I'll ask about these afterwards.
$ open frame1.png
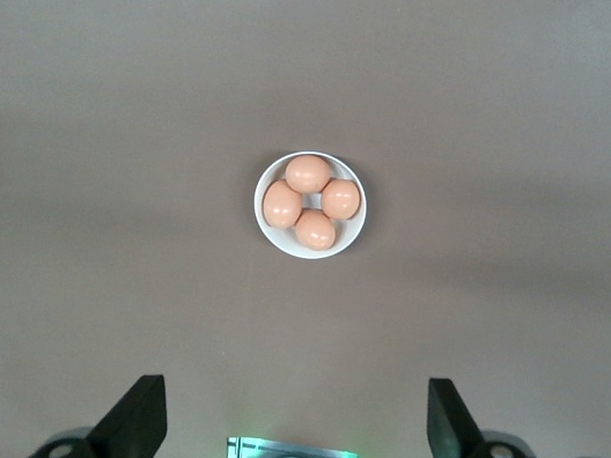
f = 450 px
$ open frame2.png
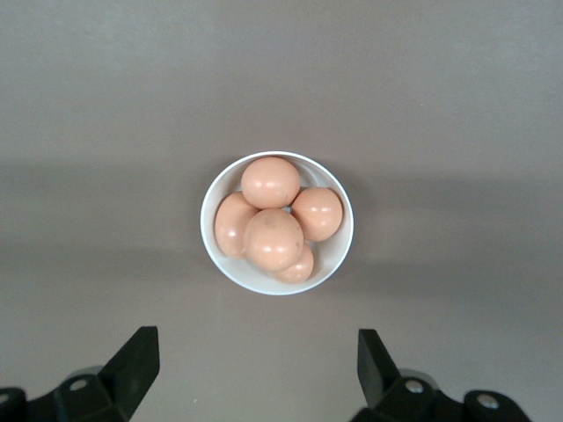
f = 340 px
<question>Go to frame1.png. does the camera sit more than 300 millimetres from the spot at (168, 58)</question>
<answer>yes</answer>
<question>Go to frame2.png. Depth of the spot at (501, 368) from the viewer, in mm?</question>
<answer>343 millimetres</answer>
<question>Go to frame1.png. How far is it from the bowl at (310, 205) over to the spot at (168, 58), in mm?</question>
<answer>218 millimetres</answer>
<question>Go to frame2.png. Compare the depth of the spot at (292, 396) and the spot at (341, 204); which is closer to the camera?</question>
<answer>the spot at (341, 204)</answer>
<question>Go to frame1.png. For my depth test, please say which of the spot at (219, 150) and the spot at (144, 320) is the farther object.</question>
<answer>the spot at (144, 320)</answer>
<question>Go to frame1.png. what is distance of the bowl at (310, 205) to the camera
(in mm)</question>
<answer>495 millimetres</answer>
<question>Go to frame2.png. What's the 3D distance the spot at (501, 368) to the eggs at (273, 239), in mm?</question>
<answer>292 millimetres</answer>
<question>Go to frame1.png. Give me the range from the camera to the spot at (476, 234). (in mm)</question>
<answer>509 millimetres</answer>
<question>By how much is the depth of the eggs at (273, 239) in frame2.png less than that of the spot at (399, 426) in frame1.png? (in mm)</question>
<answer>393 millimetres</answer>
